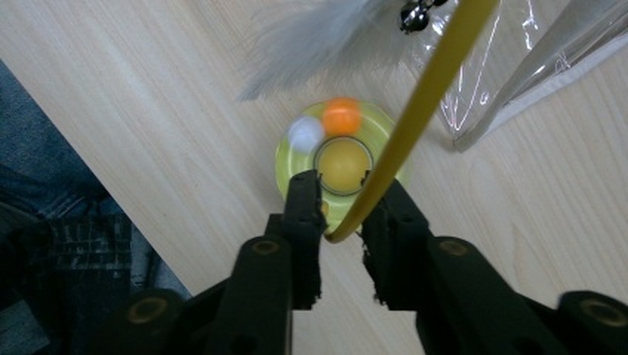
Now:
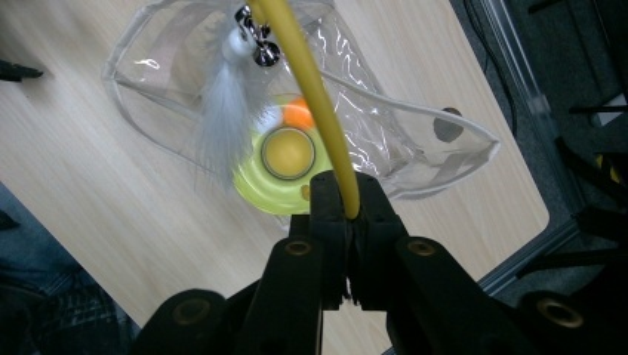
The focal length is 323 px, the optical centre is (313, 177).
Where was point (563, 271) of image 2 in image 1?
out of view
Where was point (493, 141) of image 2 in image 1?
out of view
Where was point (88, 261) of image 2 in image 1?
[97, 159]
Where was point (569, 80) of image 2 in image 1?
out of view
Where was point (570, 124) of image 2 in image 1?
out of view
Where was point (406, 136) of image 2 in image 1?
out of view
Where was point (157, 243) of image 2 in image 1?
[208, 136]
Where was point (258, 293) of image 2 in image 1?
on the gripper
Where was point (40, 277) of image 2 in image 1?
[38, 193]
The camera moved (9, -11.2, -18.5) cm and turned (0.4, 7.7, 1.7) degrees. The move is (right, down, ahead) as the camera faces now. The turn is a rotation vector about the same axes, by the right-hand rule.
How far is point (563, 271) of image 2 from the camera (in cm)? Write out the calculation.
Same point in image 1: out of view, so can't triangulate
Depth by eye ~ 135.1 cm
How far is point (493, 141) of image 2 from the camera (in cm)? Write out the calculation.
Same point in image 1: out of view, so can't triangulate
Depth by eye ~ 25.3 cm
